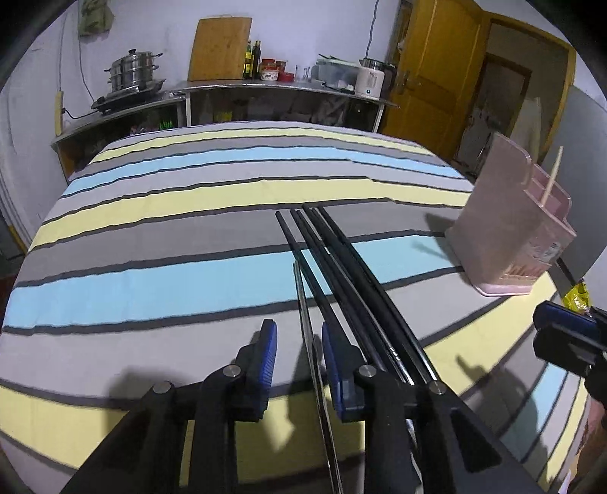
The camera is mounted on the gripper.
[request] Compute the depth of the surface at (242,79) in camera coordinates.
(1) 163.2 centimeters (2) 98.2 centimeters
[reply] (2) 98.2 centimeters
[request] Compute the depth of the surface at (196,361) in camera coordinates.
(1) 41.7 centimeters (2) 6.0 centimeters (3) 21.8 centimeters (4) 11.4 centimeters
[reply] (4) 11.4 centimeters
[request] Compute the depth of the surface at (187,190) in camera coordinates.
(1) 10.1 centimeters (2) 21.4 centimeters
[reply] (2) 21.4 centimeters
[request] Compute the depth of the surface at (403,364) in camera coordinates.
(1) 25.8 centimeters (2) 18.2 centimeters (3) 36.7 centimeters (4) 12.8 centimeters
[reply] (4) 12.8 centimeters
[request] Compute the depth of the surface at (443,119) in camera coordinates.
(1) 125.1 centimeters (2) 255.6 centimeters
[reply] (1) 125.1 centimeters
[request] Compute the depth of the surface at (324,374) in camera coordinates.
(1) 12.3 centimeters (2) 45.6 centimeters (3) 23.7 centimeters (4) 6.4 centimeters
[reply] (1) 12.3 centimeters
